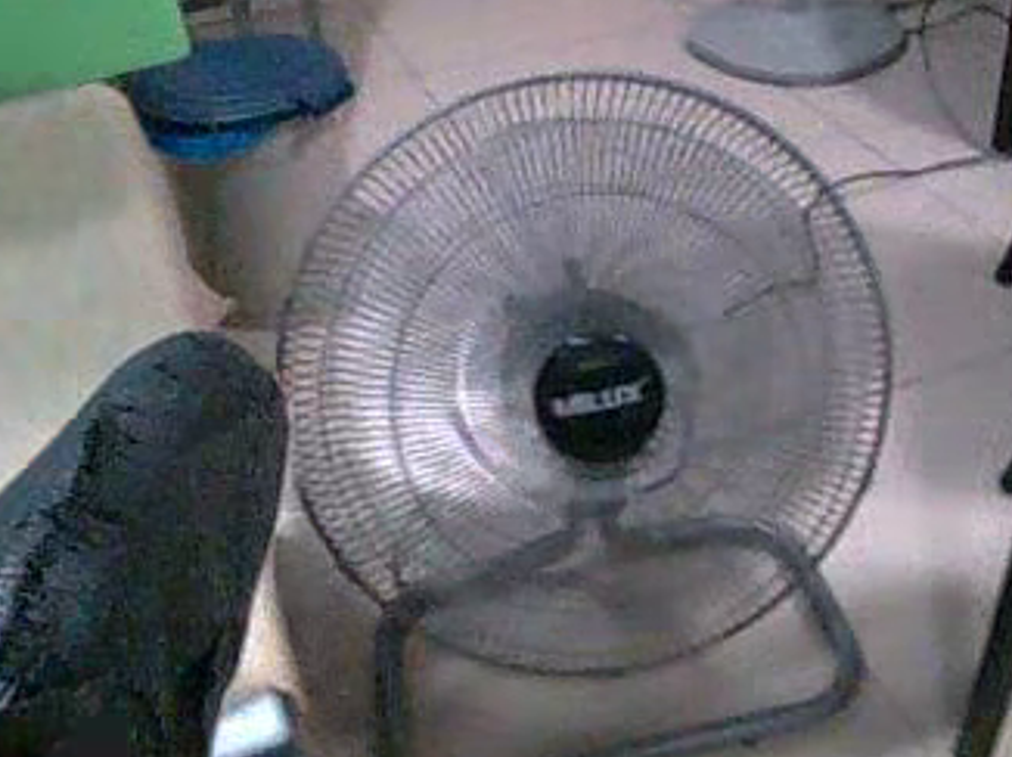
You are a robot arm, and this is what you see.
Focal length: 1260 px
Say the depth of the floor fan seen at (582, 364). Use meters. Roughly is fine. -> 0.84 meters
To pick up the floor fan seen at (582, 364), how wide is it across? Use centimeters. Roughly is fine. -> 44 centimeters
